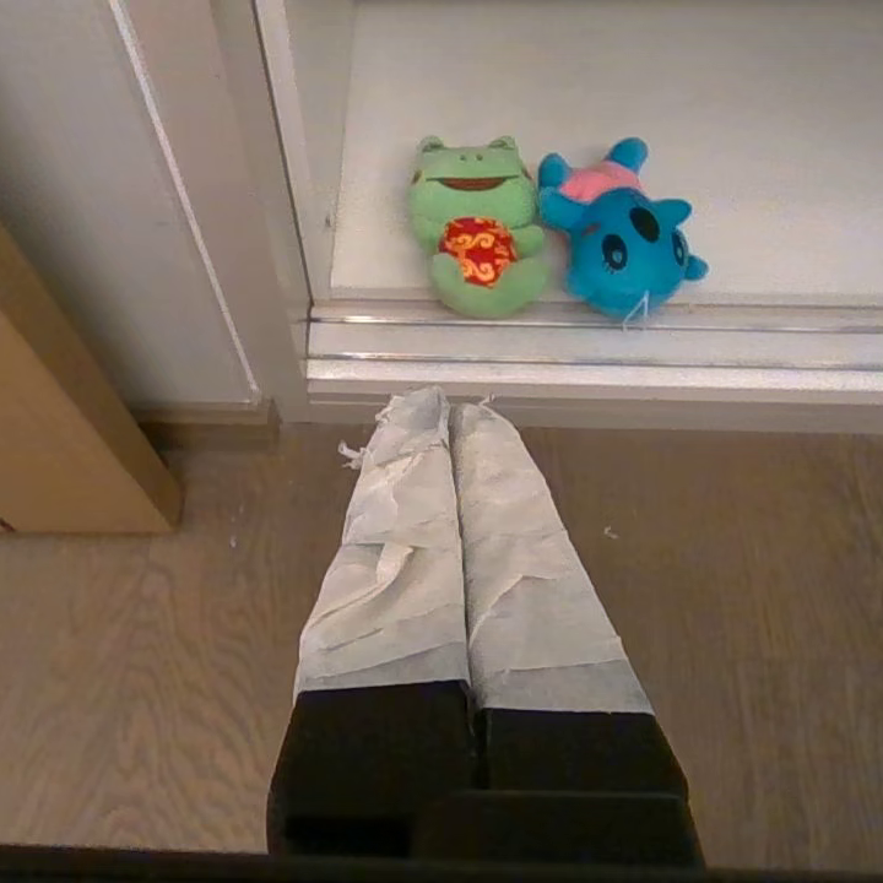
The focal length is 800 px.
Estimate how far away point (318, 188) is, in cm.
70.6
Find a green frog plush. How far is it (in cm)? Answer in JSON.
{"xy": [471, 188], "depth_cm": 73.6}
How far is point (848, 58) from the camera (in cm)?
89.7
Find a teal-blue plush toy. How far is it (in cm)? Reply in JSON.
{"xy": [635, 261], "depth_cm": 68.7}
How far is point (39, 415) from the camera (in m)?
0.530
